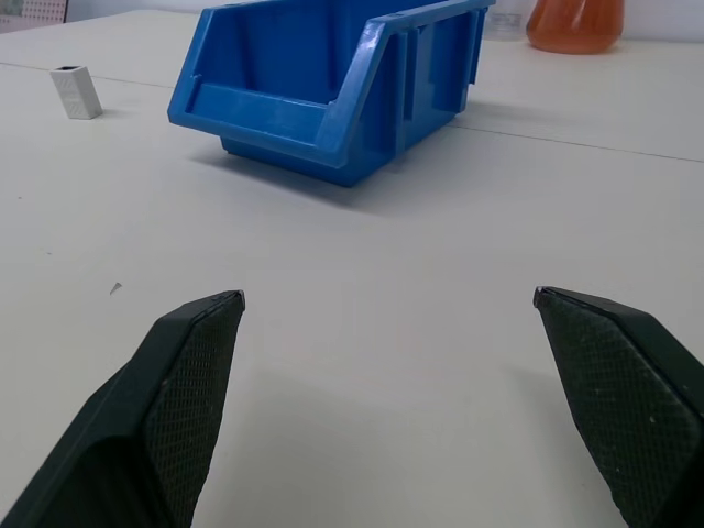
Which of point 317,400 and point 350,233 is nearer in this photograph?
point 317,400

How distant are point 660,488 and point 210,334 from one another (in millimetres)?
75

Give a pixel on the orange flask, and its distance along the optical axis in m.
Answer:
(574, 22), 0.464 m

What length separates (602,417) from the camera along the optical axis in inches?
3.01

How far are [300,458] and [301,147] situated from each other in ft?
0.455

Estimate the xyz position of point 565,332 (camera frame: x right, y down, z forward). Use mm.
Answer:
(45, 13, 91)

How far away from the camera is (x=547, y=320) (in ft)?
0.327

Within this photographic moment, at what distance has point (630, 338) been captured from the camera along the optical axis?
0.230ft

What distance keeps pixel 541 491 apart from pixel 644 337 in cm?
5.1

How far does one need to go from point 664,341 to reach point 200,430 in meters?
0.078

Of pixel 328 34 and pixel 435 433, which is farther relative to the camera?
pixel 328 34

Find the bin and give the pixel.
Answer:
(330,94)

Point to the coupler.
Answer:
[76, 91]

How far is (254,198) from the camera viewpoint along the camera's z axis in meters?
0.229

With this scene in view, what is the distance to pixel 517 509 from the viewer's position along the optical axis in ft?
0.325

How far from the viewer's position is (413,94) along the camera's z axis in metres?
0.233

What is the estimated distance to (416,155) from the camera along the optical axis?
0.873ft

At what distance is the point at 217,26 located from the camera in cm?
24.0

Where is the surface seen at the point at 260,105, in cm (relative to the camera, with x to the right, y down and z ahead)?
(-4.3, -8.2, 21.4)
